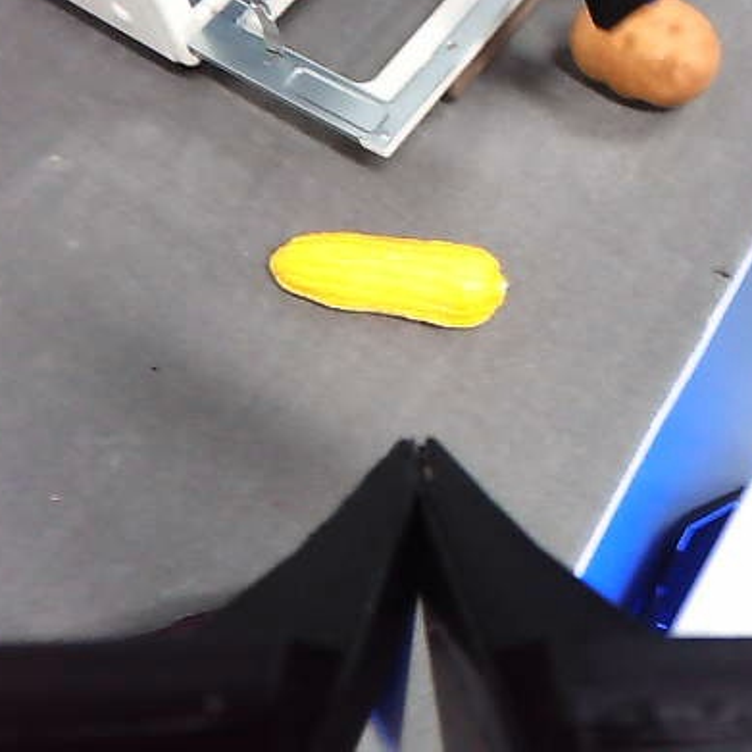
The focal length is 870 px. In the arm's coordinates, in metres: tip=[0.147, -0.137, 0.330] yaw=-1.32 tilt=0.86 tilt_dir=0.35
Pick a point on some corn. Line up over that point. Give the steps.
Corn: at (389, 275)
Going straight down, the gripper lands at: (504, 690)
Gap right in the picture ≈ -0.049 m
Gap up in the picture ≈ 0.200 m
Picture right, in the arm's axes = (cos(yaw), sin(yaw)) = (cos(-1.32), sin(-1.32)) = (0.248, -0.969)
Picture up, in the arm's axes = (-sin(yaw), cos(yaw)) = (0.969, 0.248)
Move = gap right × picture right + gap up × picture up = -0.049 × (0.248, -0.969) + 0.200 × (0.969, 0.248) = (0.182, 0.097) m
Goal = tip + move = (0.147, -0.137) + (0.182, 0.097) = (0.329, -0.040) m
Distance to move = √(0.182² + 0.097²) = 0.206 m
Lined up before the move (within 0.02 m)? 0.206 ≥ 0.02, so no
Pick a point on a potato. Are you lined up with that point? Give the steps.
Potato: at (647, 49)
Going straight down, the gripper lands at: (504, 690)
Gap right in the picture ≈ 0.104 m
Gap up in the picture ≈ 0.337 m
Picture right, in the arm's axes = (cos(yaw), sin(yaw)) = (cos(-1.32), sin(-1.32)) = (0.248, -0.969)
Picture up, in the arm's axes = (-sin(yaw), cos(yaw)) = (0.969, 0.248)
Move = gap right × picture right + gap up × picture up = 0.104 × (0.248, -0.969) + 0.337 × (0.969, 0.248) = (0.352, -0.017) m
Goal = tip + move = (0.147, -0.137) + (0.352, -0.017) = (0.499, -0.154) m
Distance to move = √(0.352² + (-0.017)²) = 0.352 m
Lined up (within 0.02 m)? 0.352 ≥ 0.02, so no
